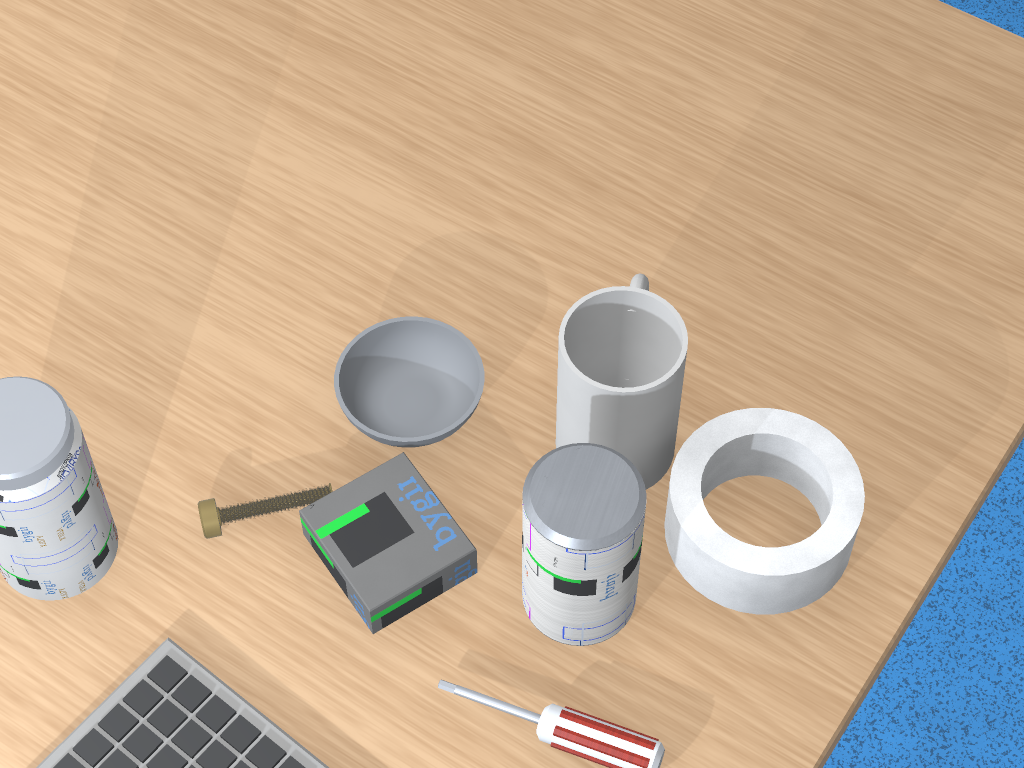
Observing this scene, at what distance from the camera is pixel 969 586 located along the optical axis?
210.2 cm

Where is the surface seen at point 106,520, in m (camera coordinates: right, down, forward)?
(-0.233, 0.078, 1.118)

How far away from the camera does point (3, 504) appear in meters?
1.037

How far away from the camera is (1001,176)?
1.309 m

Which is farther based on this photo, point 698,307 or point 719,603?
point 698,307

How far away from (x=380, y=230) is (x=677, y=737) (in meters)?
0.401

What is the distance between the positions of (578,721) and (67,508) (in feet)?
0.992

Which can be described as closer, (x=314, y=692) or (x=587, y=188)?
(x=314, y=692)

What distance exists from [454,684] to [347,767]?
7.5 cm

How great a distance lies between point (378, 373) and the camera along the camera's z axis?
121.5 centimetres

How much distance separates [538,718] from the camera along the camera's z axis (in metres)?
1.079

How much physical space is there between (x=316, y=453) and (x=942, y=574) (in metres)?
1.102

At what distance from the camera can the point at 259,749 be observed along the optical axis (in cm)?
106.6

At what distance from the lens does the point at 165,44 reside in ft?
4.522

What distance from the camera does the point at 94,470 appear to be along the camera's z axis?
108.8cm

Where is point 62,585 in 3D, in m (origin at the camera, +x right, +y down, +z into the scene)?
(-0.258, 0.115, 1.117)

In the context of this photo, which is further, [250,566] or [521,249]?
[521,249]
